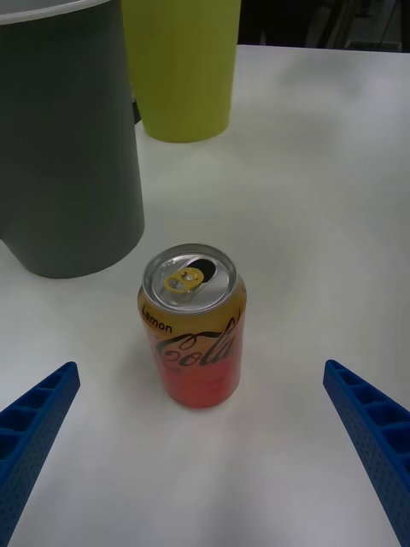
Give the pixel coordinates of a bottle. Not in frame
